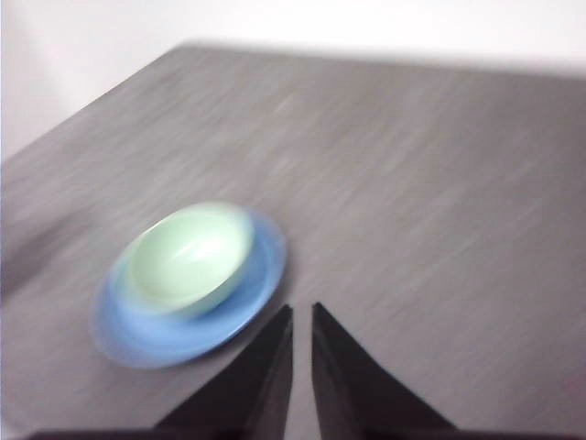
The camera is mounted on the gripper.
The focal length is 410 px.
Query: Say whether point (424,231) is located less than 66 centimeters from the camera that shot this. (yes/no)
Result: yes
Query: Which has the larger distance to the camera, the plate at (257,289) or point (404,159)? Reply in plain English.
Result: Looking at the plate at (257,289) and point (404,159), the one further back is point (404,159).
Query: The bowl at (190,256) — depth? Reply in plain English.
Result: The camera depth at the bowl at (190,256) is 49.4 centimeters.
